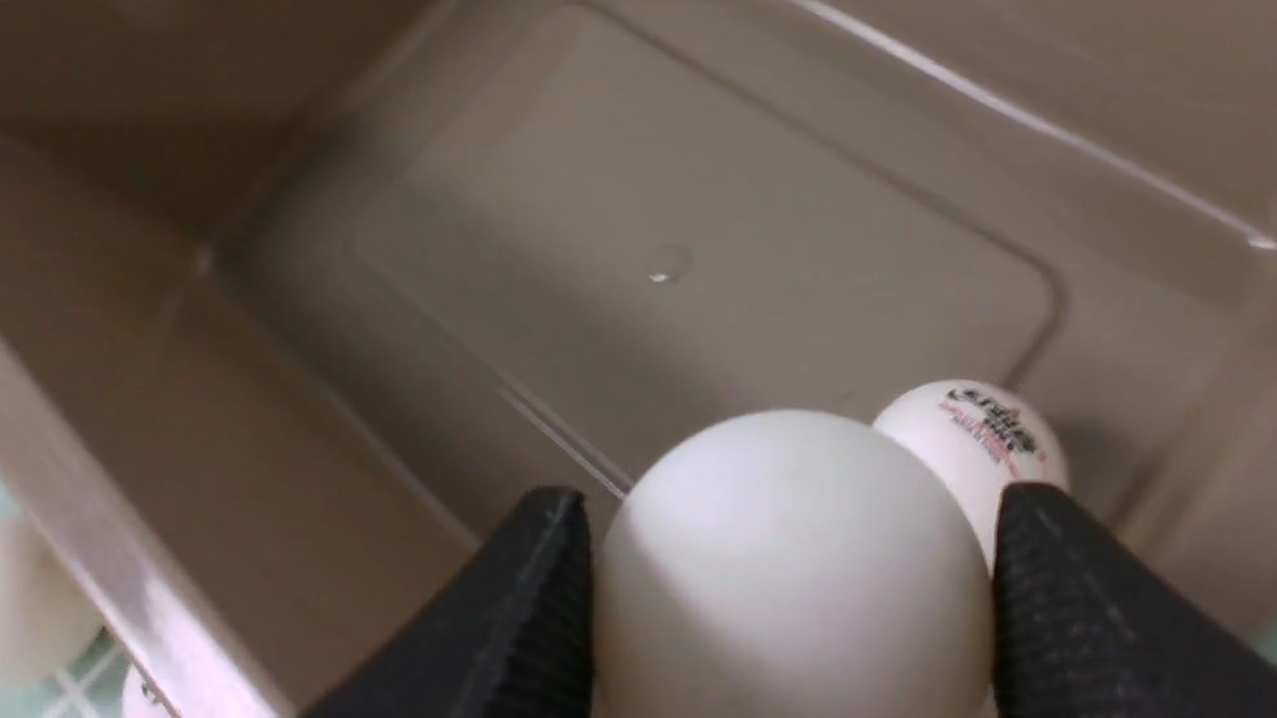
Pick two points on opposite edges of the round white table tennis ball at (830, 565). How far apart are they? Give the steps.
Physical size ≈ 3.6 cm
Opposite edges: (596, 565), (983, 565)
Size in the image = 983 - 596 = 387 px
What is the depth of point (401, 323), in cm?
30.8
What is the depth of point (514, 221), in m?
0.314
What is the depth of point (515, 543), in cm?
10.2
